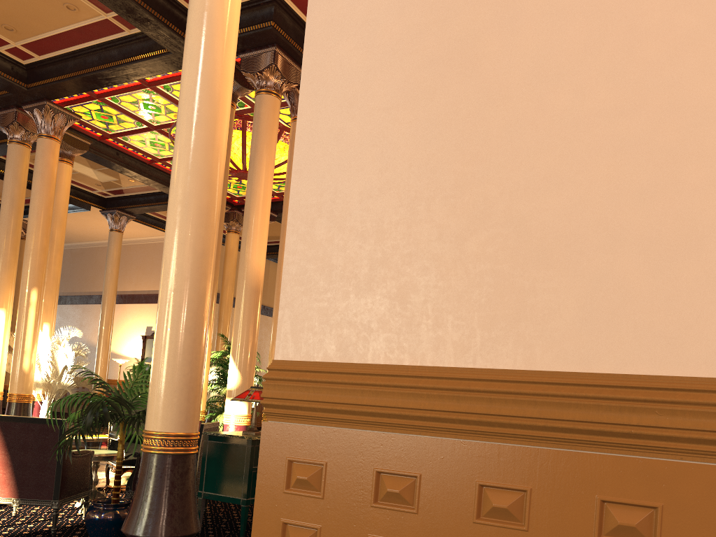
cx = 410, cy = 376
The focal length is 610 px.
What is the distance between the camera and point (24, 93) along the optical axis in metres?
10.1

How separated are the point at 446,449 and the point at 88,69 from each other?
1032 cm

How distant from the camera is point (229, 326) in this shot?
1588 cm

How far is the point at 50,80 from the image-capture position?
31.7 ft

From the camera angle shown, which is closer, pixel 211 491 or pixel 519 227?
pixel 519 227

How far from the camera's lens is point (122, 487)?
6784mm

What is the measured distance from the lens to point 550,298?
1.62m

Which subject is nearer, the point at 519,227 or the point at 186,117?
the point at 519,227

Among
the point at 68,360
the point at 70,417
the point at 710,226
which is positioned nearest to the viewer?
the point at 710,226

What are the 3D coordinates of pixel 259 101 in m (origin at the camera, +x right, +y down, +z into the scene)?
(-2.08, -3.79, 8.37)

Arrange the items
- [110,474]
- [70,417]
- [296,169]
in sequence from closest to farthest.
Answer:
[296,169], [70,417], [110,474]

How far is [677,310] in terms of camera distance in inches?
58.5

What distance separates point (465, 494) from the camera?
167 cm

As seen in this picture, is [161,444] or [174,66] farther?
[174,66]

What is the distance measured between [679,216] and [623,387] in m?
0.44

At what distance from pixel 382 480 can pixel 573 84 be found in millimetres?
1210

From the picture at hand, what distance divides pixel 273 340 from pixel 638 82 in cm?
785

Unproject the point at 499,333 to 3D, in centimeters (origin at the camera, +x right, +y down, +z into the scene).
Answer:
(26, -12, 168)

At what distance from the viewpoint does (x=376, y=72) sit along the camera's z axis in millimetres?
1916

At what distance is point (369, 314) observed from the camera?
186cm

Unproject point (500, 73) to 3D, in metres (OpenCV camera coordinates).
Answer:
(0.26, -0.87, 1.73)

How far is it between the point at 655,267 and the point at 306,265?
1.05 m

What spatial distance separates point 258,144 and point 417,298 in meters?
7.48
